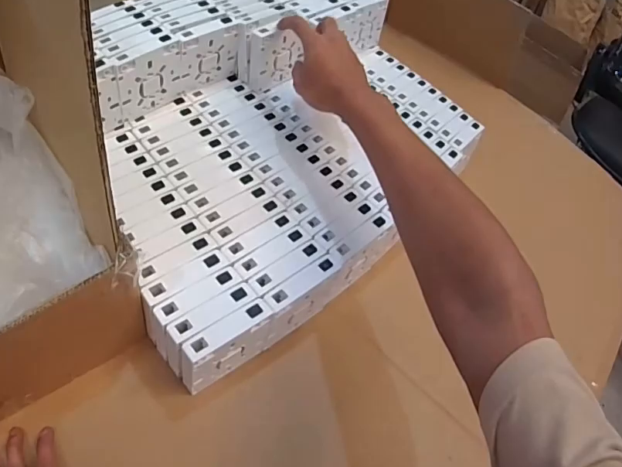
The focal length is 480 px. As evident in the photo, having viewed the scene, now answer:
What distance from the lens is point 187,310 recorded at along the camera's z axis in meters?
0.394

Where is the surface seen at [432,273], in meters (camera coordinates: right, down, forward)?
(0.092, 0.030, 0.348)

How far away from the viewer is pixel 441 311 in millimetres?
337

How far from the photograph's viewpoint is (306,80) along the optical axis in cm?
48.4

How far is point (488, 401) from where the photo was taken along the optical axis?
0.265m

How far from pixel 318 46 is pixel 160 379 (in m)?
0.378

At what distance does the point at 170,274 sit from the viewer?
410 mm

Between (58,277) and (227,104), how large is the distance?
0.969 feet

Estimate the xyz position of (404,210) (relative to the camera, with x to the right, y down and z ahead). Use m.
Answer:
(0.077, -0.018, 0.383)

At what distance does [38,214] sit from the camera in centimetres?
41.8

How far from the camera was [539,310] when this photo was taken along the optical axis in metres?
0.290

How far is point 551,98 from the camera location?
4.984 ft

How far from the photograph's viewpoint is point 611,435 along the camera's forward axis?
211 mm

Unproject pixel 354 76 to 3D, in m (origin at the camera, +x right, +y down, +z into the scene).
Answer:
(0.049, -0.159, 0.471)
